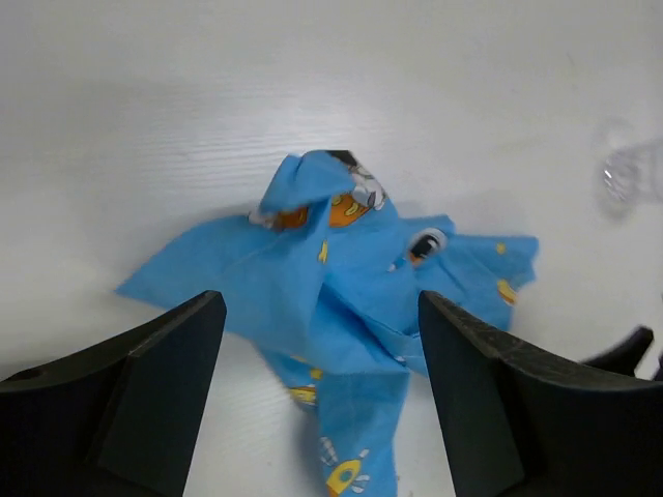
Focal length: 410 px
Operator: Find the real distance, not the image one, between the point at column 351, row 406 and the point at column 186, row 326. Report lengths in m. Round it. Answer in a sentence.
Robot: A straight line from the point at column 351, row 406 to the point at column 186, row 326 would be 0.24 m long.
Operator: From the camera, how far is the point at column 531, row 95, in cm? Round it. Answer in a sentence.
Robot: From the lens, the point at column 531, row 95 is about 42 cm away.
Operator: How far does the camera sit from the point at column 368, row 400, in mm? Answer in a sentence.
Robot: The range from the camera to the point at column 368, row 400 is 325 mm.
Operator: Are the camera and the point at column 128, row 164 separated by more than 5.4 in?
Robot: yes
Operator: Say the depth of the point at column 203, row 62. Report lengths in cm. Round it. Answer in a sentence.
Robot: The point at column 203, row 62 lies at roughly 29 cm from the camera.
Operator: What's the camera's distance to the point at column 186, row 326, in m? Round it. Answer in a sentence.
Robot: The point at column 186, row 326 sits 0.11 m from the camera.
